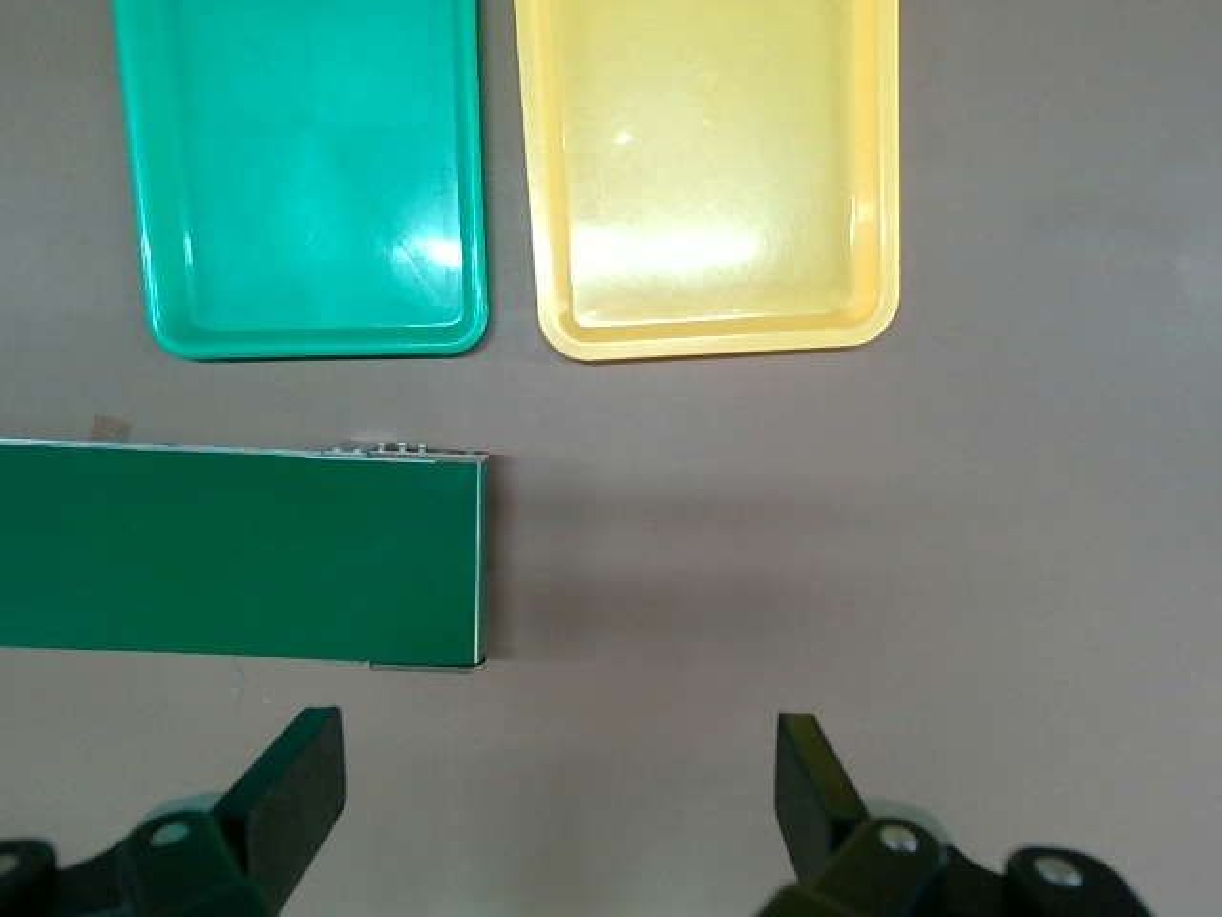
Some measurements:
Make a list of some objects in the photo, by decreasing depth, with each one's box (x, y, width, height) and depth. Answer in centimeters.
green plastic tray: [113, 0, 374, 359]; 55.0 cm
yellow plastic tray: [516, 0, 383, 361]; 54.9 cm
green plastic tray: [0, 441, 487, 228]; 52.2 cm

